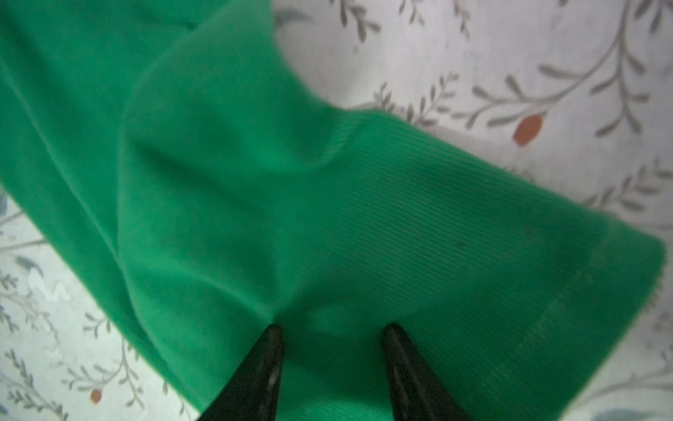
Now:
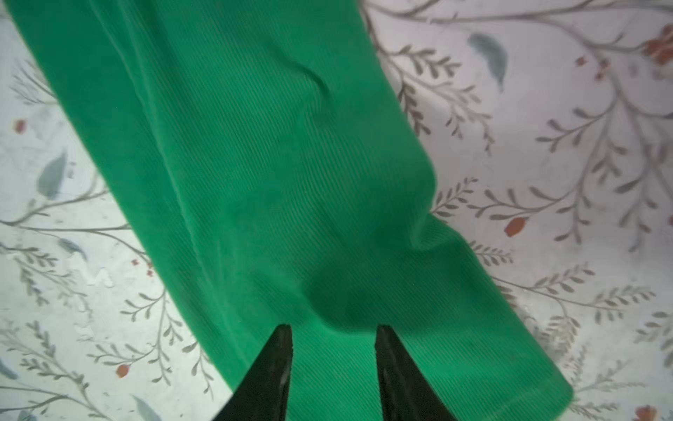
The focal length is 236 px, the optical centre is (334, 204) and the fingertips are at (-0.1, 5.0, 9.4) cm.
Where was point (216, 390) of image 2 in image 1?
[189, 410]
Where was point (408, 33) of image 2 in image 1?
out of view
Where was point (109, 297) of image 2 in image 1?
[69, 313]
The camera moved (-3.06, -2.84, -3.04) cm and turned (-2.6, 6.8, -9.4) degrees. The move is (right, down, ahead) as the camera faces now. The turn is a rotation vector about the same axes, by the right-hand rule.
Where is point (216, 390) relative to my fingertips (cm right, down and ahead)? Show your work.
Same point in image 1: (189, 410)
Lens distortion: small
Without the rotation = (189, 410) rotated by (2.6, -6.8, 9.4) degrees = (120, 380)
Disparity in x = 120 − 216 = -96 px
Pixels from centre = 120 − 334 = -214 px
Depth = (focal length × move right − pixels from centre × move ahead) / disparity = (236 × (-3.06) − (-214) × (-3.04)) / (-96) = (-722.16 − 650.56) / (-96) = -1372.72 / (-96) = 14.3 cm
Right of the camera ≈ -7.2 cm
Down from the camera ≈ 10.6 cm
From the fingertips = (right, down, depth) − fingertips = (-7.2, 10.6, 14.3) − (-0.1, 5.0, 9.4) = (-7.1, 5.6, 4.9) cm
Would the fingertips close on that exact spot? no
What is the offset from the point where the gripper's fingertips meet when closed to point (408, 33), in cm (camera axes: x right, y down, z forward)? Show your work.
Same point in image 1: out of view, so can't triangulate
Depth by eye ≈ 11.0 cm
Right of the camera ≈ 3.5 cm
Down from the camera ≈ -7.5 cm
From the fingertips = (right, down, depth) − fingertips = (3.5, -7.5, 11.0) − (-0.1, 5.0, 9.4) = (3.6, -12.5, 1.6) cm
Would the fingertips close on that exact spot? no
